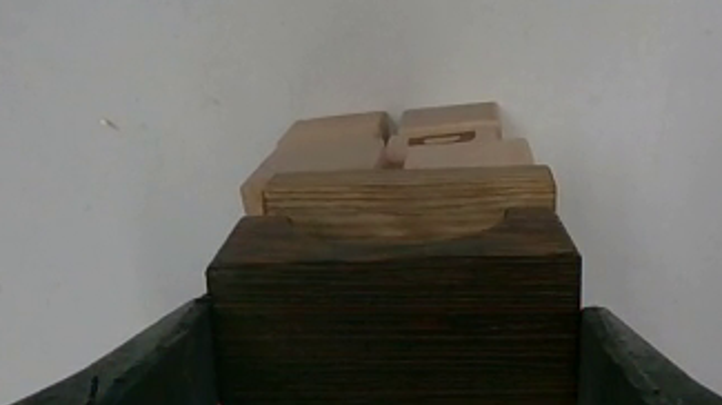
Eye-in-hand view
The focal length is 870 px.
Input: What's the sideways correction so the jaws line up with the dark brown block at [338, 334] (centimeters)? Roughly is fine. Reply in plain English.
Output: The horizontal offset in the image from the tool tip to the dark brown block at [338, 334] is 1 cm to the left.
